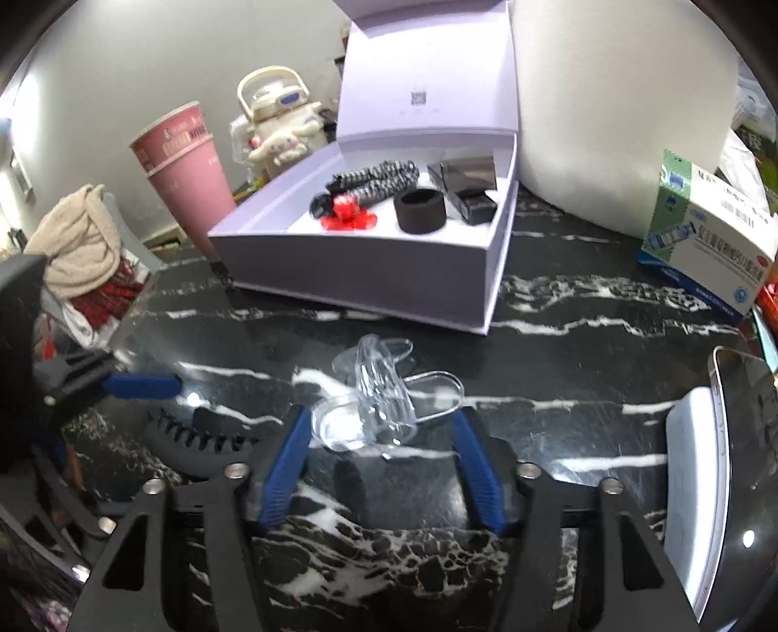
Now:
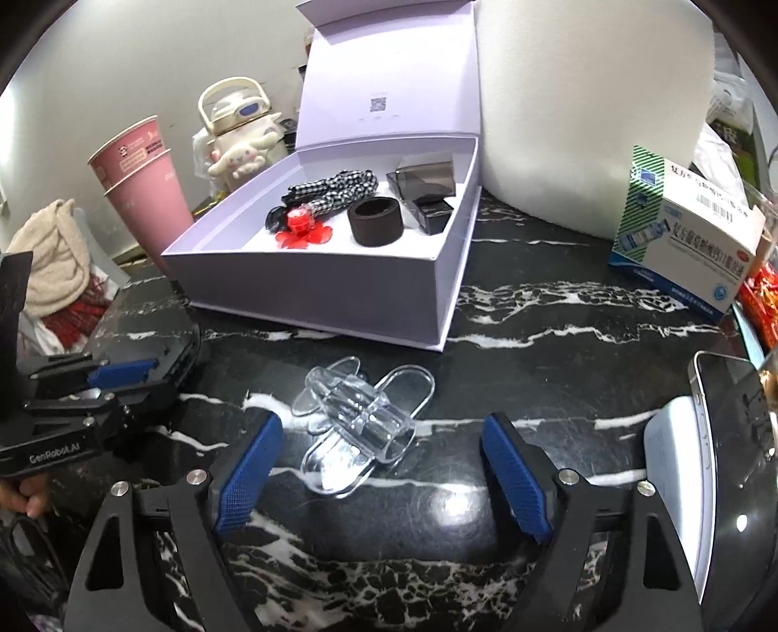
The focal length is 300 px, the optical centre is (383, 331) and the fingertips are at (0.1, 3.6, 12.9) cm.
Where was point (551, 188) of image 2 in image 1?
[585, 187]
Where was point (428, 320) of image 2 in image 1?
[474, 305]
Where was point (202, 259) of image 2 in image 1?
[248, 240]
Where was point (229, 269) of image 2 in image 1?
[276, 250]
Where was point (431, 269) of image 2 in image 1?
[482, 256]
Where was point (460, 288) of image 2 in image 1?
[501, 276]
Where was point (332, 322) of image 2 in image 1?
[381, 304]
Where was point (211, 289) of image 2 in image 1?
[257, 270]
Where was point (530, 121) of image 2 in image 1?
[566, 119]
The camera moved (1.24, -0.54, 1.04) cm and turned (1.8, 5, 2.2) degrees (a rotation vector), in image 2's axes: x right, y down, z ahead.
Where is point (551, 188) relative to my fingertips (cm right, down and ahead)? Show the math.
In image 1: (585, 187)
Lens distortion: too large to triangulate
Depth by eye ≈ 20.0 cm
Right of the camera ≈ 14.0 cm
Down from the camera ≈ -11.9 cm
From the fingertips = (right, down, depth) − fingertips = (14.0, -11.9, 20.0) − (0.1, 3.6, 12.9) = (13.9, -15.5, 7.1) cm
Would the fingertips close on that exact spot? no
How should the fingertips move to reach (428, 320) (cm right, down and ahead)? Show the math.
In image 1: (474, 305)
Lens distortion: too large to triangulate
Depth by eye ≈ 14.5 cm
Right of the camera = (x − centre x) × depth / focal length = (428 − 383) × 14.5 / 300 = 2.2 cm
Down from the camera = (y − centre y) × depth / focal length = (320 − 331) × 14.5 / 300 = -0.5 cm
From the fingertips = (right, down, depth) − fingertips = (2.2, -0.5, 14.5) − (0.1, 3.6, 12.9) = (2.1, -4.1, 1.6) cm
Would the fingertips close on that exact spot? no
